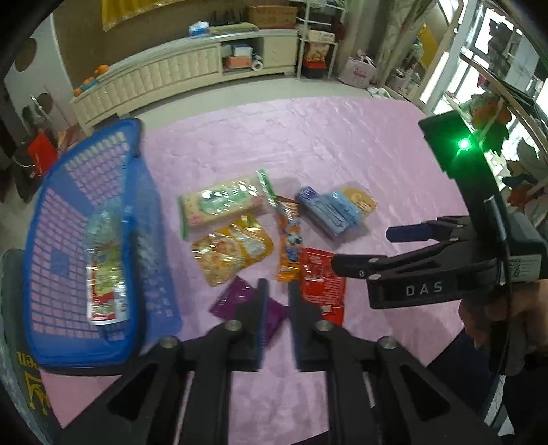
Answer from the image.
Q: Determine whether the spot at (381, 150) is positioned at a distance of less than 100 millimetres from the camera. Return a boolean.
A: false
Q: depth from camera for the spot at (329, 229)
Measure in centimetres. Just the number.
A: 24.9
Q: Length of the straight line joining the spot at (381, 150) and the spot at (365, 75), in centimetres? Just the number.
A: 149.8
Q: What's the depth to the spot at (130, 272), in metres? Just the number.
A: 0.101
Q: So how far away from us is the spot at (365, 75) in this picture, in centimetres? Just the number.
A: 124.2
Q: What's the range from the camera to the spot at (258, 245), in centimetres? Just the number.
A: 24.0
